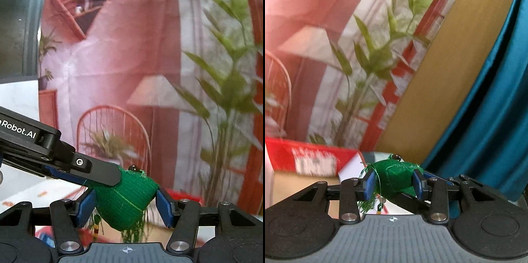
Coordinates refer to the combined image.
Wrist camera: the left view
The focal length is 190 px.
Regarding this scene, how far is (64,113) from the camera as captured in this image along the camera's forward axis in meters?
0.970

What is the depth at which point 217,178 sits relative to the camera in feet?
2.152

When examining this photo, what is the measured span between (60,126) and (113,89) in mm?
404

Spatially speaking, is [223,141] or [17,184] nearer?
[223,141]

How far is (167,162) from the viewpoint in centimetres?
75.5

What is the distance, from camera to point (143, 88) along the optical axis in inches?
29.12

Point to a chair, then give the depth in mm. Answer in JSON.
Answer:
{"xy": [112, 141], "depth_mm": 855}

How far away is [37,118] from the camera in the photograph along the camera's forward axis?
4.071 feet

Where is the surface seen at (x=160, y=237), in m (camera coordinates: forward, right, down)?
(0.440, 0.081, 0.281)

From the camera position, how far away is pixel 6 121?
3.41 inches

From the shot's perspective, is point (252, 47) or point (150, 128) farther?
point (150, 128)

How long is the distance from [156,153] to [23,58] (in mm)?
1292

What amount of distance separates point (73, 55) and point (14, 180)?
3.298 ft

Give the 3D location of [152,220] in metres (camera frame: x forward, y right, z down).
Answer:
(0.490, 0.062, 0.251)

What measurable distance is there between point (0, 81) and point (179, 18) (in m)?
1.232

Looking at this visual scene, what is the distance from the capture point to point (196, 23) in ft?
1.927

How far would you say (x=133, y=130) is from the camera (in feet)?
2.612

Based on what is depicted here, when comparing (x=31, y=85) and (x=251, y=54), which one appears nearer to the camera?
(x=251, y=54)
